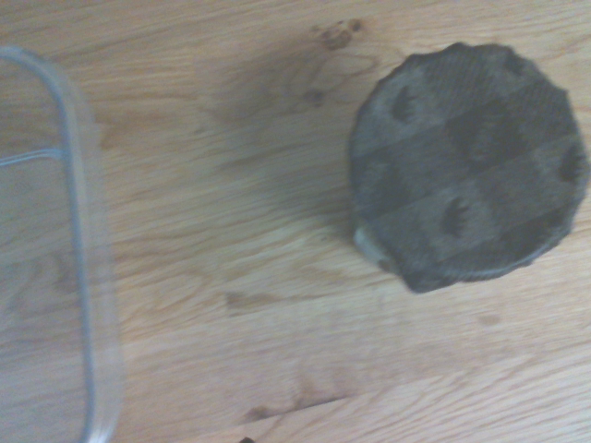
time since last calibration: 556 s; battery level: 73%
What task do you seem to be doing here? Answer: Unclear, maybe handling tabletop containers
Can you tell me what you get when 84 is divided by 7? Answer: 84 divided by 7 is 12.
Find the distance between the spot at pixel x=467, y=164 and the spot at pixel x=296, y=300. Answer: 11.9 centimeters.
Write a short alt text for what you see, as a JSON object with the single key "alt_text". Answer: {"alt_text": "A round object with a dark checked top and part of a clear plastic container on a wooden surface, seen from above"}
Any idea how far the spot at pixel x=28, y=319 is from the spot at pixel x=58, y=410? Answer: 4.8 centimeters.
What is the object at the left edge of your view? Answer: Clear plastic container
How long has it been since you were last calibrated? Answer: It has been 556 seconds since my last calibration.
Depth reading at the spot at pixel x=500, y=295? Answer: 30.3 centimeters.
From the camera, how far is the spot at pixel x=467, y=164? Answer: 22.4 centimeters.
